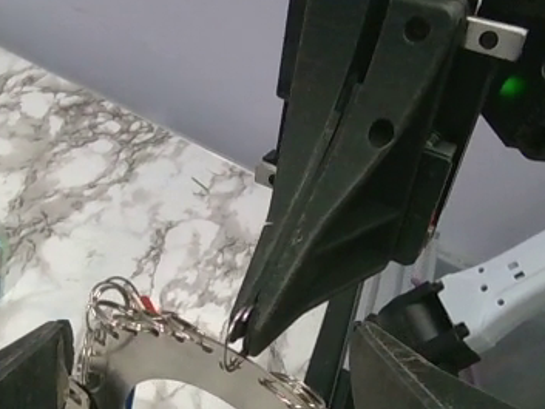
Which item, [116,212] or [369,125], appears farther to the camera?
[116,212]

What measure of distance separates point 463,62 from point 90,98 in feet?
2.210

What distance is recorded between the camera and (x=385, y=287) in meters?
0.756

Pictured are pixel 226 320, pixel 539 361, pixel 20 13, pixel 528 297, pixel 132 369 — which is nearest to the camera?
pixel 132 369

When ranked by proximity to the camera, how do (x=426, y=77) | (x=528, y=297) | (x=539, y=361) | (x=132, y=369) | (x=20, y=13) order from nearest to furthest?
(x=426, y=77), (x=132, y=369), (x=528, y=297), (x=539, y=361), (x=20, y=13)

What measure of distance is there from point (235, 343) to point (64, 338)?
0.072 meters

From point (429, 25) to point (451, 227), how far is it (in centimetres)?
69.9

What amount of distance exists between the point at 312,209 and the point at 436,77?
56 millimetres

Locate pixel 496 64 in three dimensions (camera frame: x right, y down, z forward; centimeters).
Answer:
(7.6, -4.7, 21.5)

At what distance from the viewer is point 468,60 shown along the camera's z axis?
0.217 metres

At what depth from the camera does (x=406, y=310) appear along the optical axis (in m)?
0.547

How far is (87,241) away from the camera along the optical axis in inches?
25.02

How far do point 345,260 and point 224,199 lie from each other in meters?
0.545

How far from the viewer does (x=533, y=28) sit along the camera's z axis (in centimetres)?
29.0

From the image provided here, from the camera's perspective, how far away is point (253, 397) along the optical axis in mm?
198

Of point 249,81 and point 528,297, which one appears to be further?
point 249,81

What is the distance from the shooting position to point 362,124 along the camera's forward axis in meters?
0.200

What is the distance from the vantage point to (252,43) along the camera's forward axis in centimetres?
77.7

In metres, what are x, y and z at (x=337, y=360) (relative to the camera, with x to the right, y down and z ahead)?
(0.070, 0.170, 0.651)

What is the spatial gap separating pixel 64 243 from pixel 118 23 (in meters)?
0.334

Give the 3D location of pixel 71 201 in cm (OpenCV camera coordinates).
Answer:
(-22.5, -0.3, 66.8)

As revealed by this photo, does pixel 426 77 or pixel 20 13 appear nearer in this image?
pixel 426 77

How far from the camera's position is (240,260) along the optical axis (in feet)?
2.302
